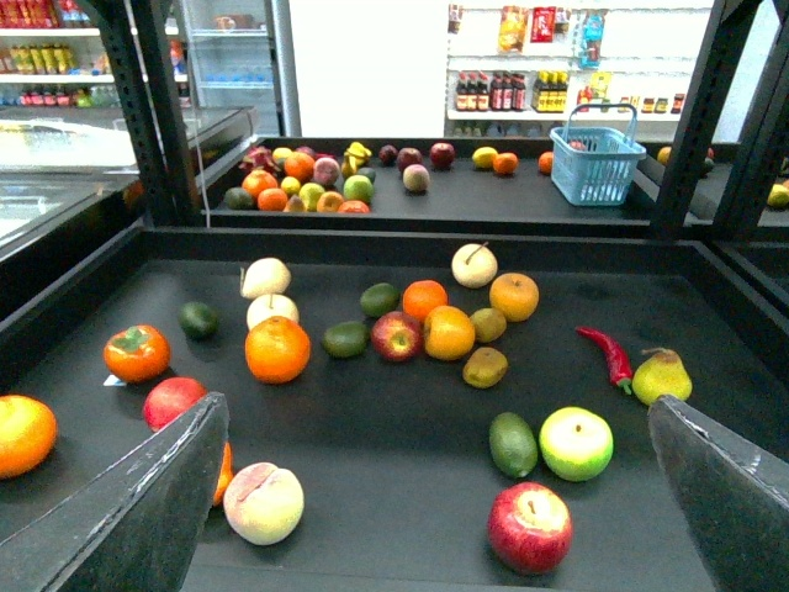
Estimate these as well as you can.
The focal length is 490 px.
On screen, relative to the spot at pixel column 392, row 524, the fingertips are higher.
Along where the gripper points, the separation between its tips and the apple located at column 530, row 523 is 225 millimetres.
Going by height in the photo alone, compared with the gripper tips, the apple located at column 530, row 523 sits lower.
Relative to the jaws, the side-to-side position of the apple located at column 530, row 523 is 122 millimetres right.
